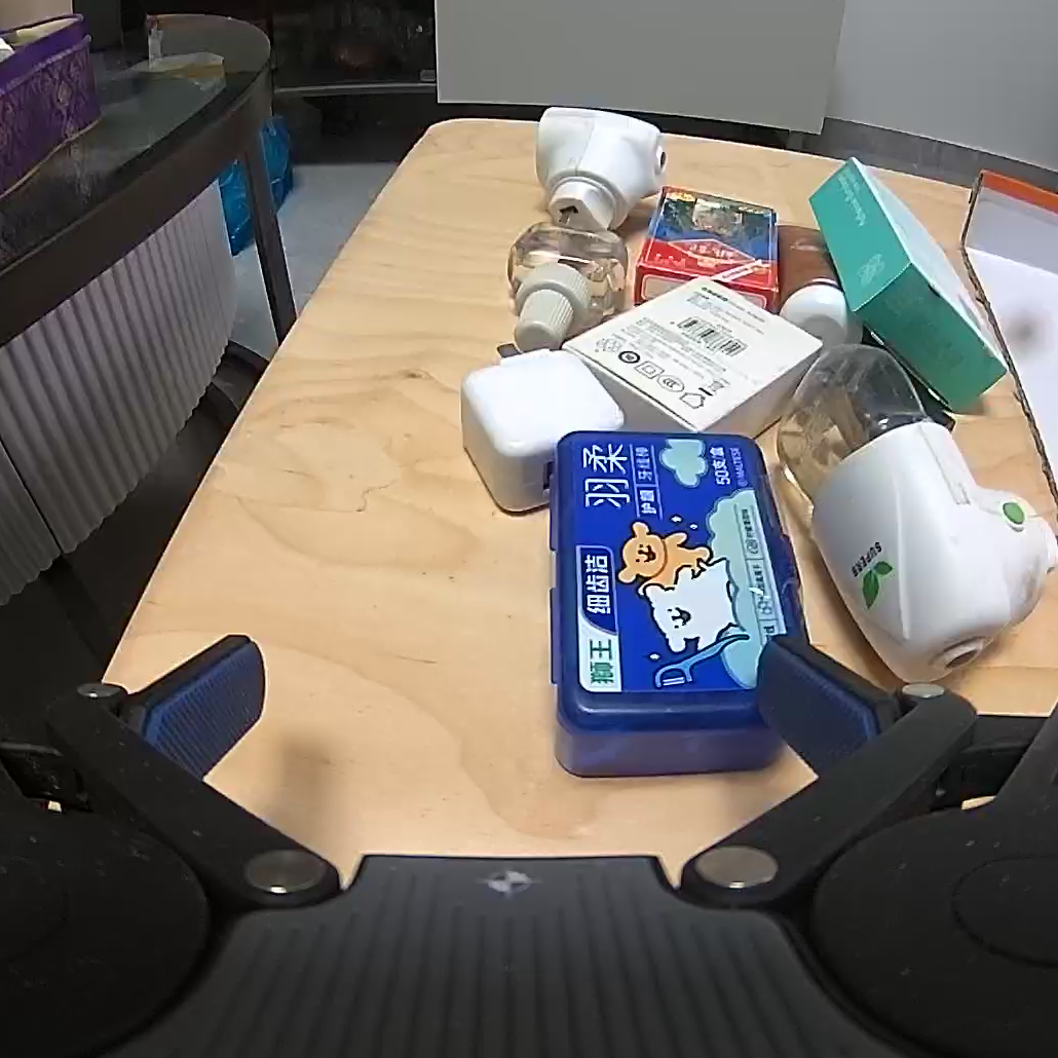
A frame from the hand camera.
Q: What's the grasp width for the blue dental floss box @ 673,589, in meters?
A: ~0.060 m.
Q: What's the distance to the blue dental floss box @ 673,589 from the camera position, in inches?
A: ~7.0 in.
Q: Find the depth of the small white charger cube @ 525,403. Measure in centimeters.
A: ~23.4 cm.
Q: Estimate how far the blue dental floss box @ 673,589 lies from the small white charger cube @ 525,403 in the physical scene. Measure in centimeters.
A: ~8.2 cm.
